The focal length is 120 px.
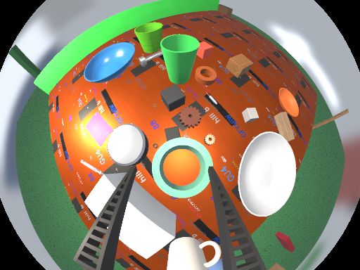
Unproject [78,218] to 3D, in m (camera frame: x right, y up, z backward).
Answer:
(-1.382, -1.143, -0.886)

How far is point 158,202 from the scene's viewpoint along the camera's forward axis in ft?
0.680

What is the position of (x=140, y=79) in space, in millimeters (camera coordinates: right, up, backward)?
(-109, 154, -289)

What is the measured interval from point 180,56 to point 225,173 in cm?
25.0

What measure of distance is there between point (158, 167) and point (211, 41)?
18.39 inches

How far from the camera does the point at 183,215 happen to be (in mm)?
208

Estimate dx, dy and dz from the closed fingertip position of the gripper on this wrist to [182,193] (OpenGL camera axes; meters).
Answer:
(0.012, -0.056, -0.043)

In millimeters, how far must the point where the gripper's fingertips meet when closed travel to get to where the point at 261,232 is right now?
1775

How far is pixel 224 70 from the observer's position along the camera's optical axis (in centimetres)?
30.4

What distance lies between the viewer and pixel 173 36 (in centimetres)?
19.7

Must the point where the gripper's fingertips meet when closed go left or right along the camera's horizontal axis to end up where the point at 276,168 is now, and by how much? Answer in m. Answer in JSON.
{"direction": "right", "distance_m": 0.257}

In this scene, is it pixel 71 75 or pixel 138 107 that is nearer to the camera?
pixel 138 107

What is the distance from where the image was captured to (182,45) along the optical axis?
0.222 meters

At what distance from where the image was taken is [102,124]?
254 mm

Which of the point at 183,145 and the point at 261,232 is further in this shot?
the point at 261,232

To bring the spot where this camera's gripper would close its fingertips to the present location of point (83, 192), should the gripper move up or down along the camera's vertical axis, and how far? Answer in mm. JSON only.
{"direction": "down", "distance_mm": 110}

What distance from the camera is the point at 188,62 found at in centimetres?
20.7

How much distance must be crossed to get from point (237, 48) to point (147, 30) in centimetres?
34.3

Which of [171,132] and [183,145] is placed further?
[171,132]

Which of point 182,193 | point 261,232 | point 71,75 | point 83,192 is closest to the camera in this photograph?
point 182,193

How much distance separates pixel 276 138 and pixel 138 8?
731mm

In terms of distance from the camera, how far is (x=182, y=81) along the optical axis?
0.890 ft

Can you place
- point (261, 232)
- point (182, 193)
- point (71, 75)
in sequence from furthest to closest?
point (261, 232), point (71, 75), point (182, 193)

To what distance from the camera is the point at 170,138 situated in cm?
22.1

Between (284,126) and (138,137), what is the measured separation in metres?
0.362

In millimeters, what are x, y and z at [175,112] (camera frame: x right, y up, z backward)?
(-10, 52, -264)

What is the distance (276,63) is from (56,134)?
0.923m
